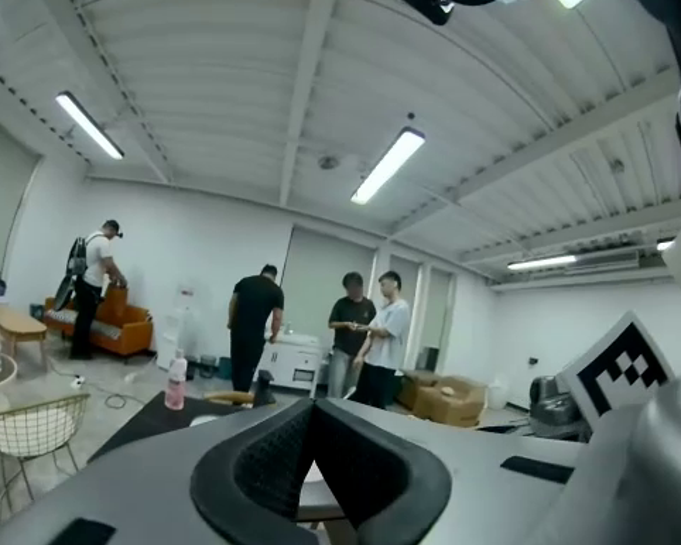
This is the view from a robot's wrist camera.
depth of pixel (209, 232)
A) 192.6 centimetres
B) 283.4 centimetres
B

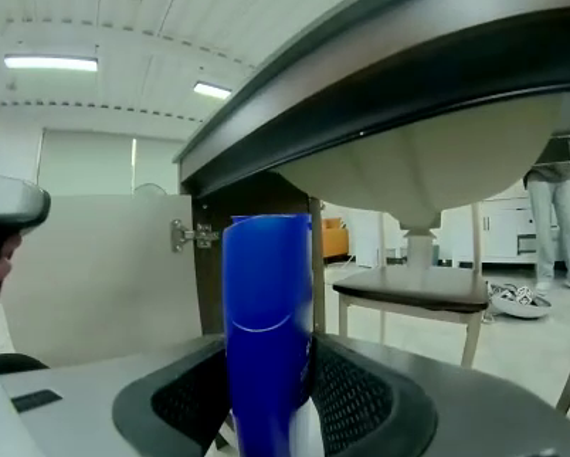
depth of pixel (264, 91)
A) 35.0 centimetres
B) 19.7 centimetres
B

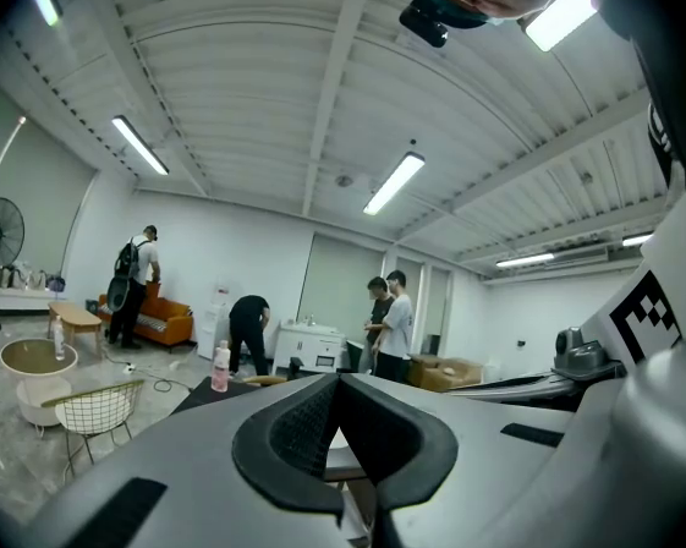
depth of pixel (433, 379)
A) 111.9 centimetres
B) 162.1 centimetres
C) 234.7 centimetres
C

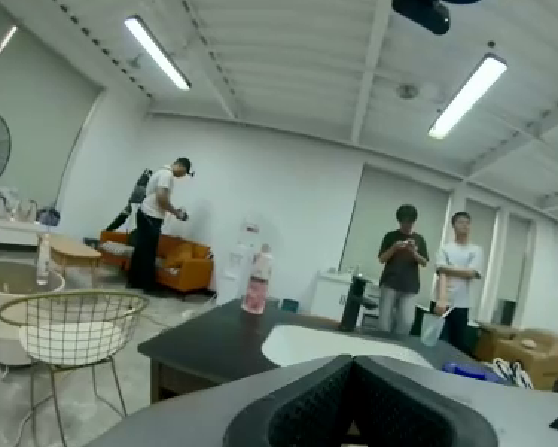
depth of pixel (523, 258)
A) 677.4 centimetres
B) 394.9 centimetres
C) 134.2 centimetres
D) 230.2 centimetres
D

